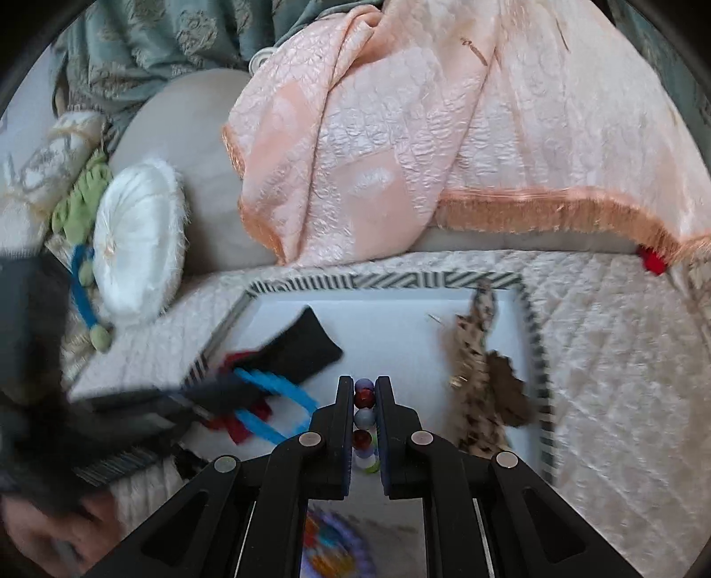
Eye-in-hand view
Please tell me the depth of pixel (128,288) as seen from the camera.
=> Roughly 16.0 in from the viewpoint.
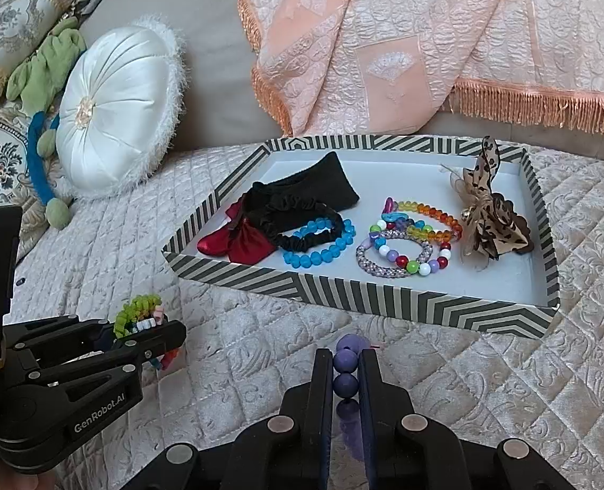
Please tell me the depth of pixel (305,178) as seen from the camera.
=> Roughly 12.0 in from the viewpoint.
